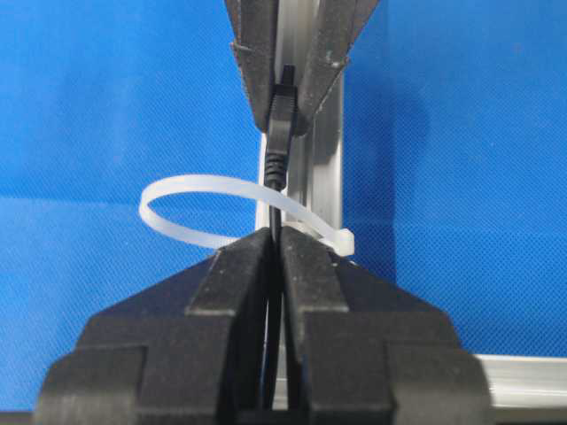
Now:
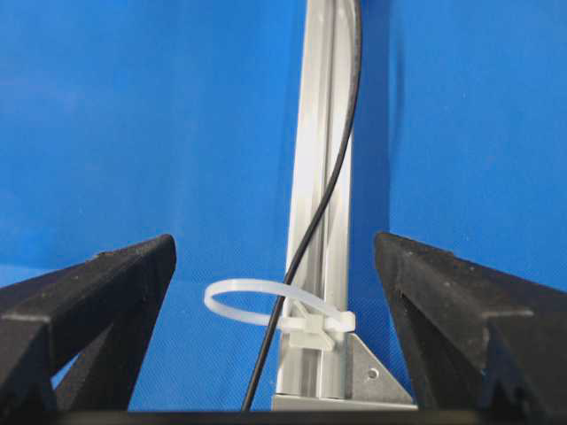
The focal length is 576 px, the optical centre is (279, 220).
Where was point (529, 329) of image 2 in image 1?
on the gripper
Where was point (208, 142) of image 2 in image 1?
[160, 37]
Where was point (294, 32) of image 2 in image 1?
out of view
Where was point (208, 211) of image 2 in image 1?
[160, 121]
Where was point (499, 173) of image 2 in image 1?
[527, 68]
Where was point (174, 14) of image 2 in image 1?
out of view
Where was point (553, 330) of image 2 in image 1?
on the gripper
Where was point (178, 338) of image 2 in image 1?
[122, 279]
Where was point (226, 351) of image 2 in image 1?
hidden
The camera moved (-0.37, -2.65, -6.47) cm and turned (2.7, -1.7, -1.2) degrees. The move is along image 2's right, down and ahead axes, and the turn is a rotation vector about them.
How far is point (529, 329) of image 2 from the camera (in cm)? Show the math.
Match in image 1: it moves with the camera, so can't triangulate
Estimated depth ~ 8.2 cm
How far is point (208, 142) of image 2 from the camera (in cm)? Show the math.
Match in image 1: (160, 37)
Lens distortion: small
With the camera's turn undone = (160, 37) rotated by (-2.7, 1.7, 1.2) degrees = (183, 65)
Shift in y = 65 - 142 = -77 px
Pixels from centre = 65 - 220 = -155 px
Depth = (focal length * move down - pixels from centre * move ahead) / shift = (576 * (-2.65) - (-155) * (-6.47)) / (-77) = (-1526.4 - 1002.85) / (-77) = -2529.25 / (-77) = 32.8 cm
